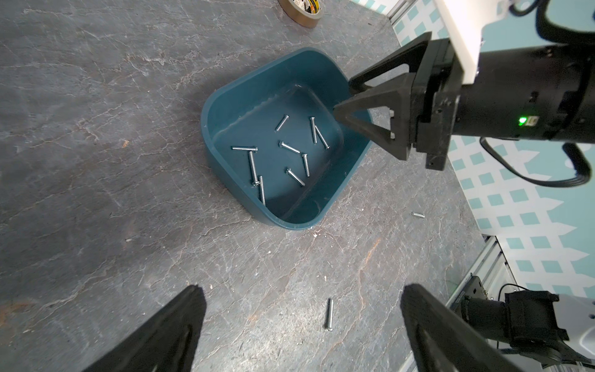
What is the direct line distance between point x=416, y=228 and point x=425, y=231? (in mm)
They're about 30 mm apart.
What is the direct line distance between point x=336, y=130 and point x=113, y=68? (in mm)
They're about 305 mm apart.
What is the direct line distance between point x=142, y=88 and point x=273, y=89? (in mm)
They're about 159 mm apart.
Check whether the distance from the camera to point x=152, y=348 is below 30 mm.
no
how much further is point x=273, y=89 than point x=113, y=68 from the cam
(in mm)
85 mm, approximately.
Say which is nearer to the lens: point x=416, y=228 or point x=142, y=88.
It looks like point x=142, y=88 is nearer.
